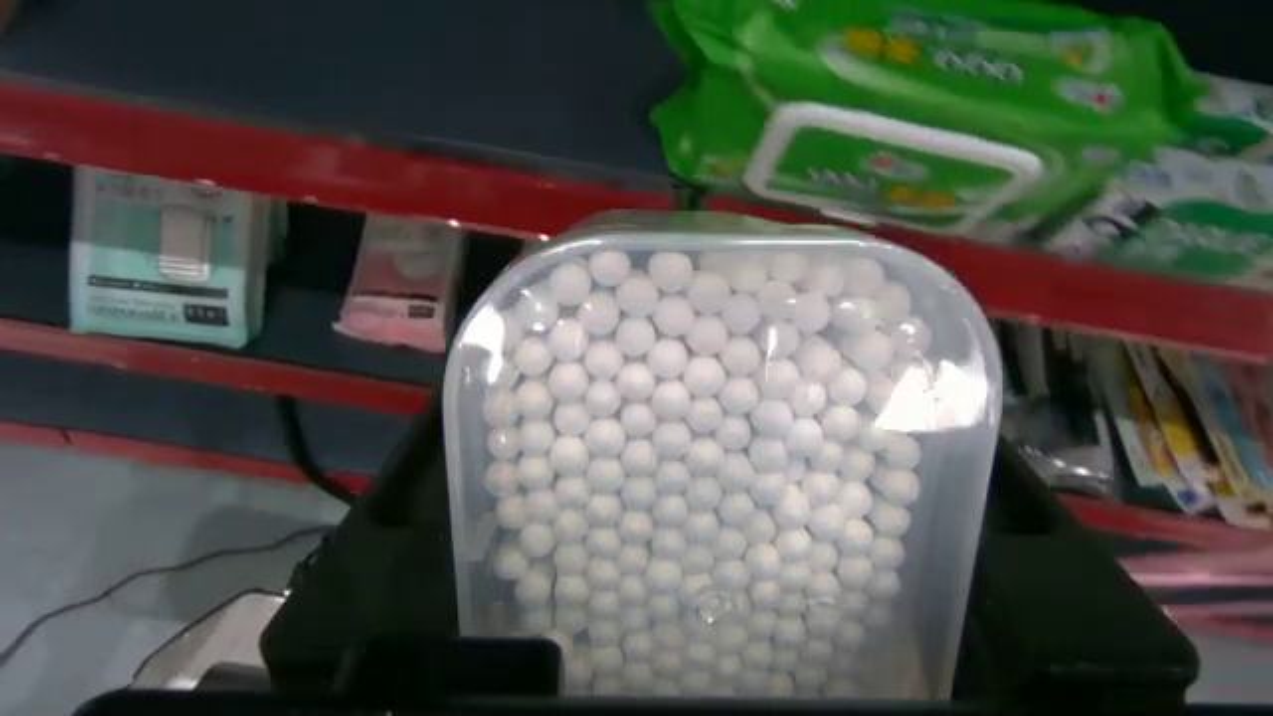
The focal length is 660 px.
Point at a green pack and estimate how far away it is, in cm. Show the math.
Location: (939, 116)
Edge pixels: (655, 119), (1172, 119)
Span in the image = 1172 - 655 = 517 px
Real span: about 22.5 cm
Depth = focal length * real span / span in the image = 660 * 22.5 / 517 = 28.7 cm
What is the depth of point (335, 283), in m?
0.778
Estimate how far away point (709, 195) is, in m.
0.352
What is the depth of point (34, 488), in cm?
118.3
